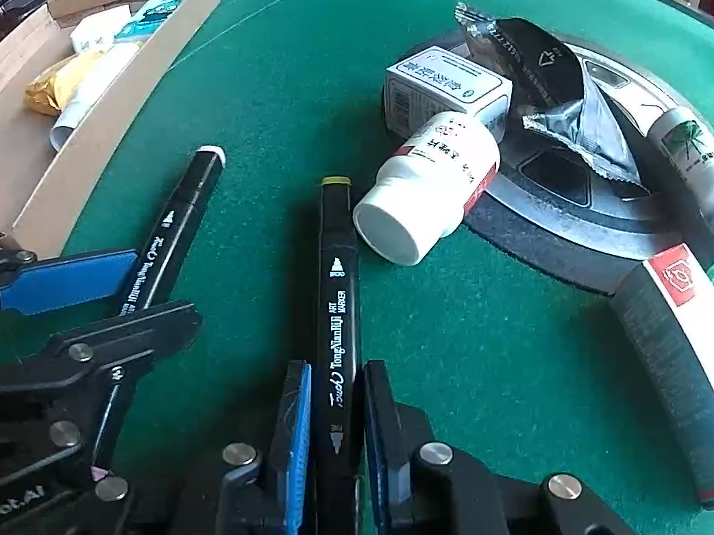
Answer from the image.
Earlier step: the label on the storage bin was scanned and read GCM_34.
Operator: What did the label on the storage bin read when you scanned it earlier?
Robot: The storage bin's label read GCM_34.
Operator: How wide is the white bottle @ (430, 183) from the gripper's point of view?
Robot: 32 mm
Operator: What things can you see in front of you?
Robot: There are black markers, a white bottle, small boxes, a dark foil pouch, a round turntable-like disc and an open cardboard box on a green surface.
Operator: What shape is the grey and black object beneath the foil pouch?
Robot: Round and flat
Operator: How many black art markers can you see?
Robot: Two markers
